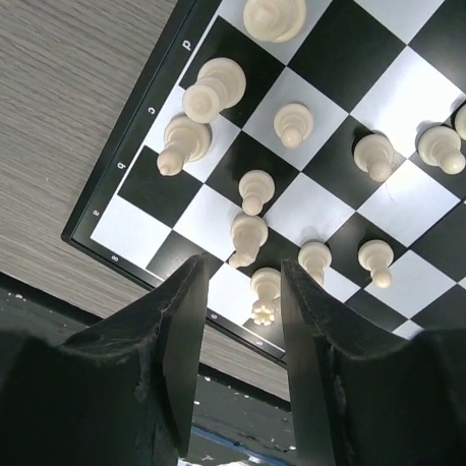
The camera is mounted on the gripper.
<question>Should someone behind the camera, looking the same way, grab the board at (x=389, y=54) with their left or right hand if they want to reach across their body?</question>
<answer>left</answer>
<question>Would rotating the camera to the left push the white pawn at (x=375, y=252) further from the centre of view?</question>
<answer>yes</answer>
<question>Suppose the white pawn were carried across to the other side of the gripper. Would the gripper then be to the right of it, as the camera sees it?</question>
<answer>yes</answer>
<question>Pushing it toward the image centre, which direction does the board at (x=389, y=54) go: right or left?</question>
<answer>left</answer>
